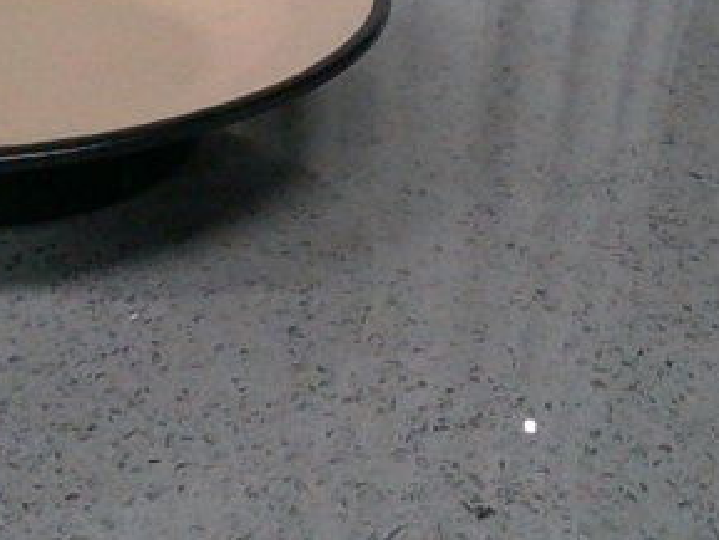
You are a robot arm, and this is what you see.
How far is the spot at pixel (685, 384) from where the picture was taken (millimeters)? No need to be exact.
roughly 222 millimeters

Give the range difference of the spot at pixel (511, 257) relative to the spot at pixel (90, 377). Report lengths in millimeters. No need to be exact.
roughly 49 millimeters

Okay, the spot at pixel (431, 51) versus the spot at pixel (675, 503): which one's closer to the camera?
the spot at pixel (675, 503)

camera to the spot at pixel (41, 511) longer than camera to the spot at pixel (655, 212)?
no

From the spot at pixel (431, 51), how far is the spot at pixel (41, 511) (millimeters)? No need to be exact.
roughly 252 millimeters

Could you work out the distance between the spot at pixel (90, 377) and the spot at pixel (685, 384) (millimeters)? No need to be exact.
roughly 129 millimeters

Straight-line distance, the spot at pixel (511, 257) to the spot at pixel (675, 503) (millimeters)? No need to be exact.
roughly 85 millimeters

